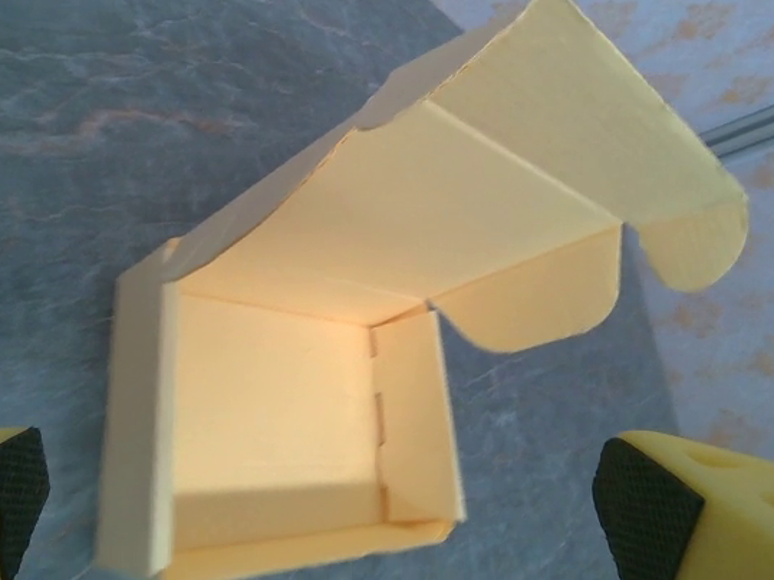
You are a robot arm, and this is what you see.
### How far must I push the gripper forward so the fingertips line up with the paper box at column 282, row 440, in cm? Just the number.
11.6

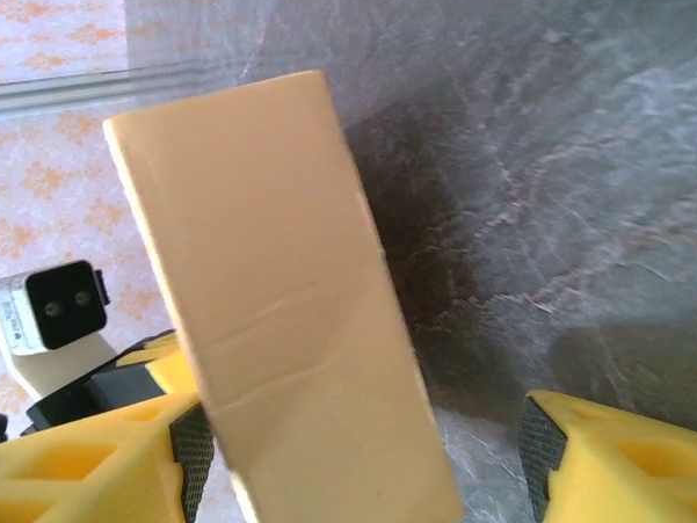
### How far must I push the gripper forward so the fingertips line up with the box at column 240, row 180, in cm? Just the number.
1.3

